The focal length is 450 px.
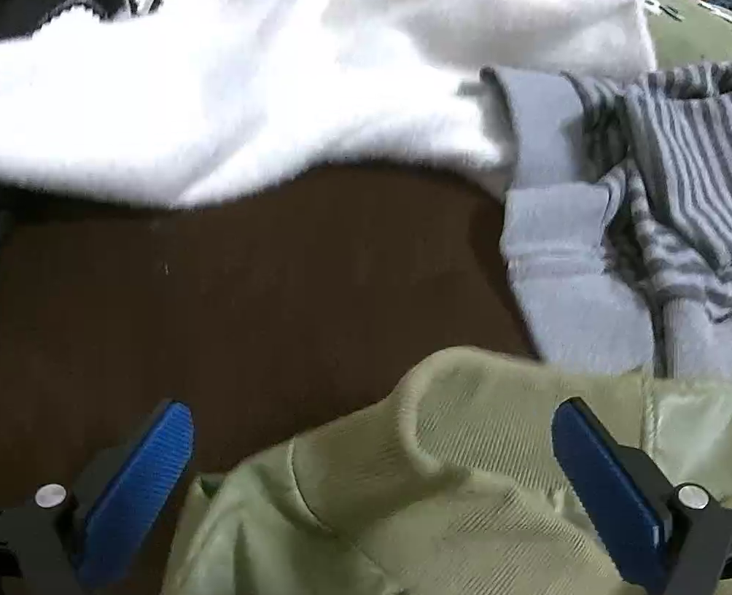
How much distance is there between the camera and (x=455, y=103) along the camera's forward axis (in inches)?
11.26

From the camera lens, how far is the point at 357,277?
9.85 inches

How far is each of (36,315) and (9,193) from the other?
0.096 meters

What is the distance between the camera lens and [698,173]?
25.9 cm

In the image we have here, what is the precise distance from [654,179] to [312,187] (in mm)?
236

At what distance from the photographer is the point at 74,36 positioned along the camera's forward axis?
0.763 feet

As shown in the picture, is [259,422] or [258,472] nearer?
[258,472]

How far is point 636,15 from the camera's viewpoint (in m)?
0.274

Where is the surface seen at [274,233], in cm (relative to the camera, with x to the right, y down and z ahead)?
(-5.5, -3.8, 26.6)

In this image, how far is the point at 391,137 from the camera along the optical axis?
0.937 ft

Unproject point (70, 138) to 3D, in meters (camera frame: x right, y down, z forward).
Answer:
(-0.186, -0.097, 0.225)

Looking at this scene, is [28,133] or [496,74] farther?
[496,74]

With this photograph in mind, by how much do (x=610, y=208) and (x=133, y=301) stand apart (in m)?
0.297

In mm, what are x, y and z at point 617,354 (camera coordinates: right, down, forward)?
(137, 32, 216)

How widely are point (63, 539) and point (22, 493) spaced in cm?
17.0

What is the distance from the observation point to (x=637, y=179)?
0.837 ft

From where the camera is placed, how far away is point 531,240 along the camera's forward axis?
250 millimetres

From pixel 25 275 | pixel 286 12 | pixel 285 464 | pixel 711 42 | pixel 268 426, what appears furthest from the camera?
pixel 711 42

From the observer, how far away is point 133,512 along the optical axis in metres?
0.077

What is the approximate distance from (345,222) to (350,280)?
43 mm

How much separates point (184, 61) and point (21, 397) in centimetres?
24.1

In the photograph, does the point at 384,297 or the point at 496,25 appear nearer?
the point at 384,297

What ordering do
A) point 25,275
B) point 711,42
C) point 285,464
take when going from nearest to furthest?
point 285,464, point 25,275, point 711,42
